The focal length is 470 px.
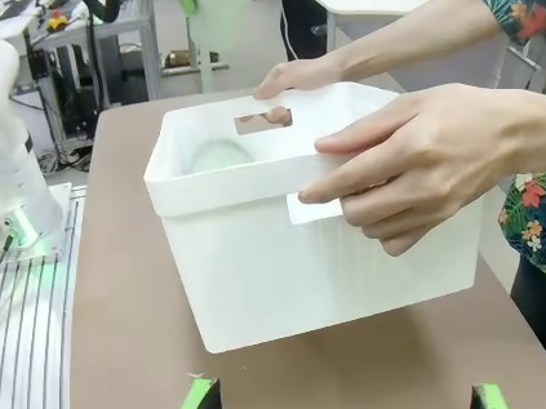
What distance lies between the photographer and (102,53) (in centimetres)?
264.0

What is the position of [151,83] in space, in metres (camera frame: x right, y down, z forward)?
(-0.715, -0.716, 2.589)

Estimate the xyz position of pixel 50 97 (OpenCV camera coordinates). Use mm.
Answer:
(-1250, -618, 2352)

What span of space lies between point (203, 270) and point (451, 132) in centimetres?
21.6

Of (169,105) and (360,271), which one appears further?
(169,105)

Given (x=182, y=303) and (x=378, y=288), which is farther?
(x=182, y=303)

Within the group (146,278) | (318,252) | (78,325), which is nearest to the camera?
(318,252)

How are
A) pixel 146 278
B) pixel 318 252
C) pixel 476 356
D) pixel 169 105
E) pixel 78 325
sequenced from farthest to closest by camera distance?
1. pixel 169 105
2. pixel 146 278
3. pixel 78 325
4. pixel 476 356
5. pixel 318 252

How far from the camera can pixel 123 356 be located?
0.542m

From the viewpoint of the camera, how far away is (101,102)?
2459 millimetres

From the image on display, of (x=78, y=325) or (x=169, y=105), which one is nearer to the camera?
(x=78, y=325)

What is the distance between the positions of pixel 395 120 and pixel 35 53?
7.915 ft

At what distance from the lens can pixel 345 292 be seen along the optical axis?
0.401 m

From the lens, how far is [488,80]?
95.64 inches

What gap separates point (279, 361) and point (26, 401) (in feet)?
1.442

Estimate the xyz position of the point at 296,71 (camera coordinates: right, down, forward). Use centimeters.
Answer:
(2.9, -17.8, 59.8)

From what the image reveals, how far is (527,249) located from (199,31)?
23.94 inches

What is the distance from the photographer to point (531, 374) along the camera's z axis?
0.486 m

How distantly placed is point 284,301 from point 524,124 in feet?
0.794

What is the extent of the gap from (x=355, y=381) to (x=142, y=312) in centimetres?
29.5

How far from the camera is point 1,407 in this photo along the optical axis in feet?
2.012

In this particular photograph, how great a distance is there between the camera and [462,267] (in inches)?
16.58

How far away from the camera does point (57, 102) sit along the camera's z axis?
2415 millimetres
